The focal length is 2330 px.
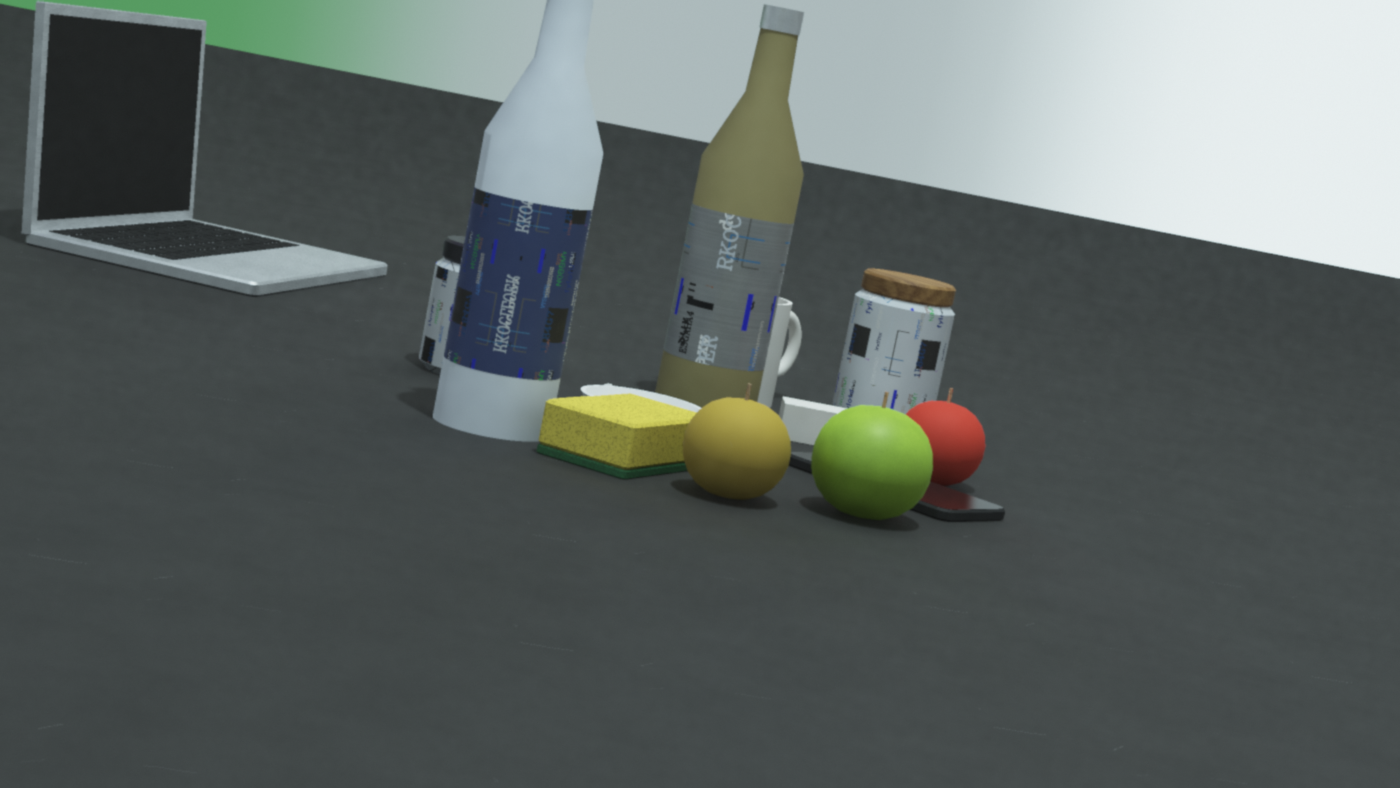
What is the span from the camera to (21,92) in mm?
3359

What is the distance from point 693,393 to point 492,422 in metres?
0.263

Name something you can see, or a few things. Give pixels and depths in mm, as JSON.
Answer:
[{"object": "bottle", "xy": [738, 233], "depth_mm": 1675}, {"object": "laptop", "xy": [141, 158], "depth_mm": 2059}]

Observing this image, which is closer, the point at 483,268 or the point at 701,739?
the point at 701,739

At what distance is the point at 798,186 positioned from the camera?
169.4 cm

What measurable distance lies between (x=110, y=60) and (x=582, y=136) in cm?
69.1

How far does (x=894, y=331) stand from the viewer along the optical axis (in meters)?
1.711

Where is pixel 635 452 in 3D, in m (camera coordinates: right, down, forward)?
(-0.039, 0.036, 1.418)

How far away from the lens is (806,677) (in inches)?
41.31

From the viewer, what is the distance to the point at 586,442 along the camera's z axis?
4.678ft

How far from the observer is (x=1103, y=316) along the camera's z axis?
3228mm

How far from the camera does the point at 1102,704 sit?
1.106 meters

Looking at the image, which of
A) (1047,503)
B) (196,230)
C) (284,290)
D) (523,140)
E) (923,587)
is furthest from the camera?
(196,230)

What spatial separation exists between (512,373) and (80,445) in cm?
32.0

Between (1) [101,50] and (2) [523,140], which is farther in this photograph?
(1) [101,50]

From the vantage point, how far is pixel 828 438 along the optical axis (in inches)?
56.11

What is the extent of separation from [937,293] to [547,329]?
370 mm

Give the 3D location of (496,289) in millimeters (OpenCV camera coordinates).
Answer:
(-127, -65, 1453)
